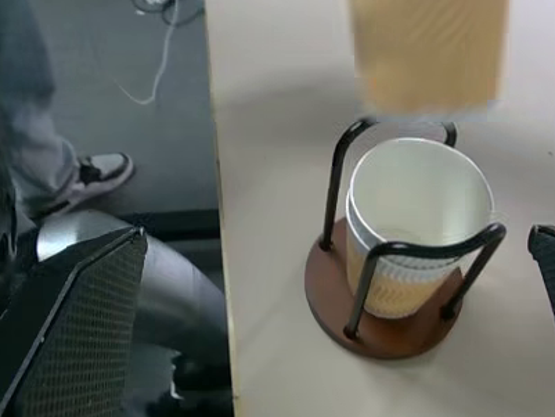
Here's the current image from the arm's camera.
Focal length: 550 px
distance between the paper cup seen at (413, 225) and the held cup seen at (426, 2) (inches): 5.5
distance from pixel (335, 374) to pixel (240, 36) (inches): 12.6
front-most of pixel (255, 129), the paper cup seen at (413, 225): paper cup seen at (413, 225)
